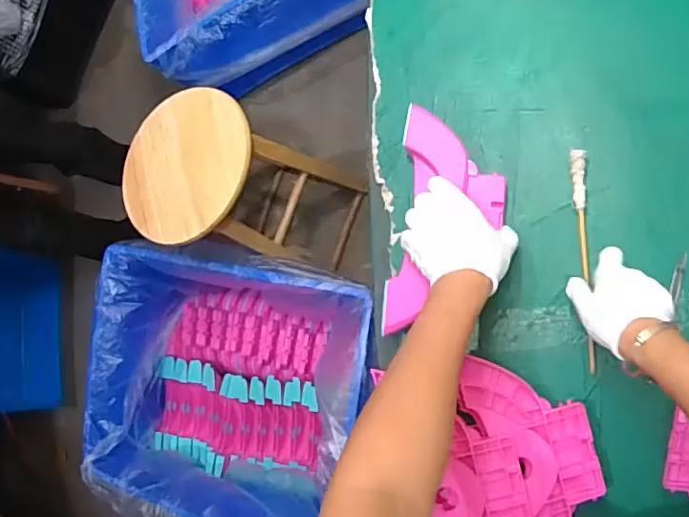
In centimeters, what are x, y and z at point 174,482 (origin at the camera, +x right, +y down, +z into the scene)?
(-42.1, 49.2, 127.0)

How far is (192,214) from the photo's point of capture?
99.6 centimetres

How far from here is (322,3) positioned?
1.370m

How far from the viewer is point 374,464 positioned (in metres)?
0.364

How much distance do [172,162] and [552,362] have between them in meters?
0.765

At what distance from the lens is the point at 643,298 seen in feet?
1.581

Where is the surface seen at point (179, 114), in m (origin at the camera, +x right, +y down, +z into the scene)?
(-0.317, -0.264, 1.053)

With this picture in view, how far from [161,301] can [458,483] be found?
1.051 meters

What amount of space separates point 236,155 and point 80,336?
1.200 m

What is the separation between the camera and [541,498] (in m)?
0.525

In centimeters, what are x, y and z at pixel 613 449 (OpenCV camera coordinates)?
(26.8, 19.6, 53.6)

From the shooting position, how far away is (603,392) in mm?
553

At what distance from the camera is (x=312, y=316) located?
1433mm

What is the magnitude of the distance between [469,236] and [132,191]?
74.2 cm

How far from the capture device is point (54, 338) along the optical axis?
1.821 metres

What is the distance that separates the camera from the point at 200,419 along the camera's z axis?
4.929 feet

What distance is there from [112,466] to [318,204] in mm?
845
